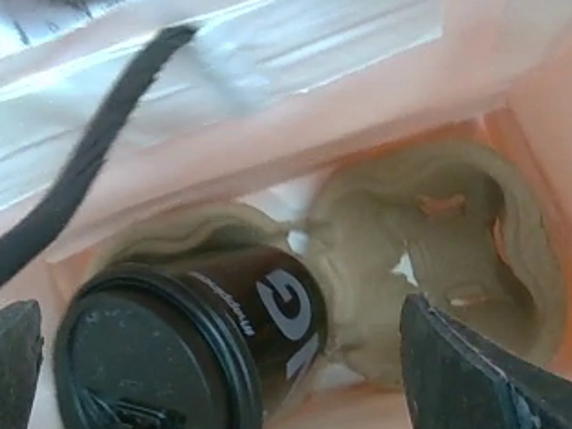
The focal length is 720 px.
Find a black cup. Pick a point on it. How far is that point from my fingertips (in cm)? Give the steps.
Where the fingertips would meet: pixel (219, 319), depth ≈ 14.9 cm
Black cup: pixel (178, 354), depth ≈ 23.5 cm
Ahead = object depth − fingertip depth = 23.5 − 14.9 = 8.6 cm
Right of the fingertips ≈ -1.4 cm
Down from the fingertips ≈ 2.3 cm
Straight-line distance = √(ahead² + right² + down²) = √(8.6² + (-1.4)² + 2.3²) = 9.0 cm
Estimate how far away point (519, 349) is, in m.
0.288
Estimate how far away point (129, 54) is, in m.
0.122
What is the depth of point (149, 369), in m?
0.244
